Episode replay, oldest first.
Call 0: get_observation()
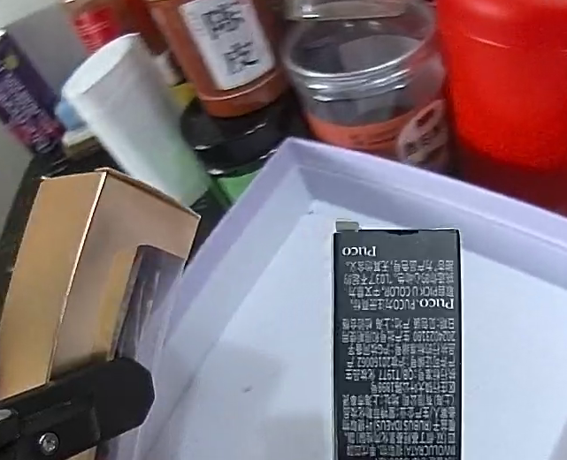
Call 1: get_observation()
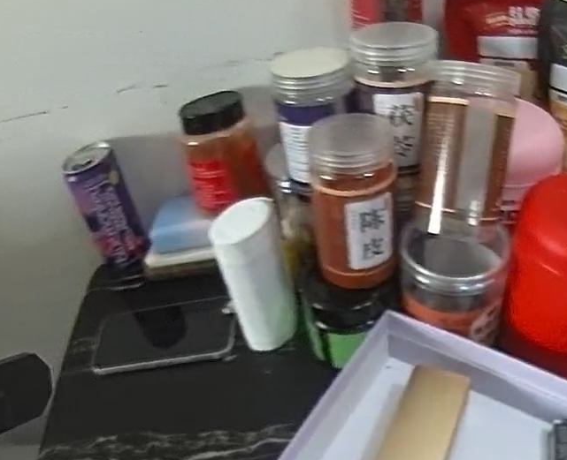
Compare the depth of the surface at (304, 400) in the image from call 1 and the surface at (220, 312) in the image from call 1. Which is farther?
The surface at (220, 312) in the image from call 1 lies farther out.

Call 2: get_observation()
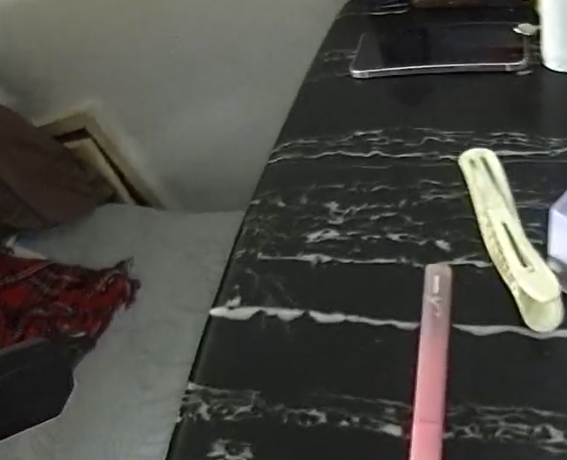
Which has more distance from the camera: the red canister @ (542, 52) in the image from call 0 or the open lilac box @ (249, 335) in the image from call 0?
The farther one is the open lilac box.

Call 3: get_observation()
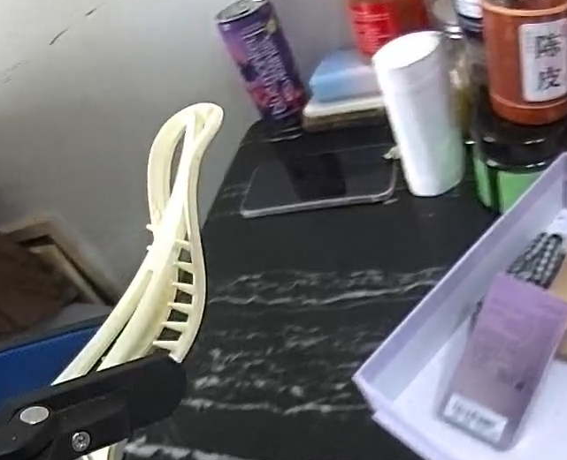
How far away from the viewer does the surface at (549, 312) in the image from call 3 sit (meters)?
0.266 m, roughly.

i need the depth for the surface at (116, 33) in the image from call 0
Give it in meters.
The depth is 0.399 m.

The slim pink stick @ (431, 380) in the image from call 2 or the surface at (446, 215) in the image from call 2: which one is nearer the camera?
The slim pink stick @ (431, 380) in the image from call 2 is in front.

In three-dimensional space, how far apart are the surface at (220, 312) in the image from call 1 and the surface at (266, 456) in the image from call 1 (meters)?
The distance is about 0.159 m.

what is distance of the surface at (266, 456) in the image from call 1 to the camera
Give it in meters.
About 0.393 m.

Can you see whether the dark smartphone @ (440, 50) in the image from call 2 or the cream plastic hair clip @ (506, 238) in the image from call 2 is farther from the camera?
The dark smartphone is further.

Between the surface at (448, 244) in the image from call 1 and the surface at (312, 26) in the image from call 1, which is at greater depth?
I think the surface at (312, 26) in the image from call 1.

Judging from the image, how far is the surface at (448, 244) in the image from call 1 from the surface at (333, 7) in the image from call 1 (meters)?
Around 0.238 m, point to point.

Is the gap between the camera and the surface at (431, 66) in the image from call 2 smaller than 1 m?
yes

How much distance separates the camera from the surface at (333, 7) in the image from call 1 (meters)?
The depth is 0.454 m.

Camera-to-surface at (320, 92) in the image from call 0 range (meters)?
Approximately 0.278 m.

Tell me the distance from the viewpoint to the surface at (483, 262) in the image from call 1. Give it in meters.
0.360 m.

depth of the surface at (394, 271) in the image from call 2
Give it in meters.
Roughly 0.313 m.

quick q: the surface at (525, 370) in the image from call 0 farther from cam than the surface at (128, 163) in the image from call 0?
no

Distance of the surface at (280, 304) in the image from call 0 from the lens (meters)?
About 0.320 m.

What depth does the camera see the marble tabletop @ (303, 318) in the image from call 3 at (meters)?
I'd say 0.404 m.

